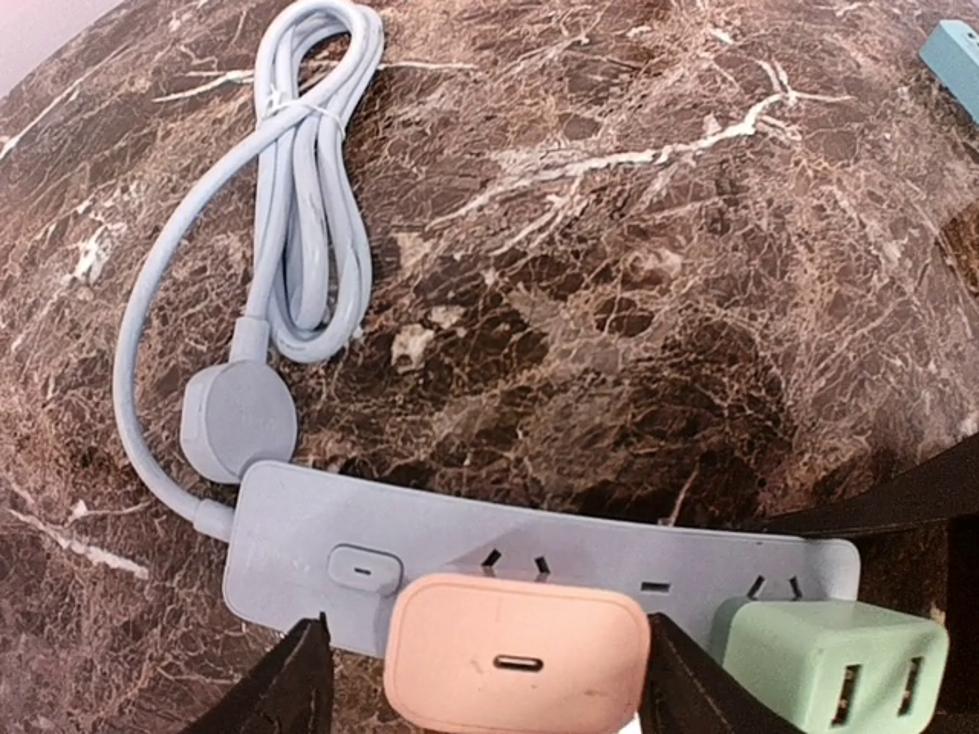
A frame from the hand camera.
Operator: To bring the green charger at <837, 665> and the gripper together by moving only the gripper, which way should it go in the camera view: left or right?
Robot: Right
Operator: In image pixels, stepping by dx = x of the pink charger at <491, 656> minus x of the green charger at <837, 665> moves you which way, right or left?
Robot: Left
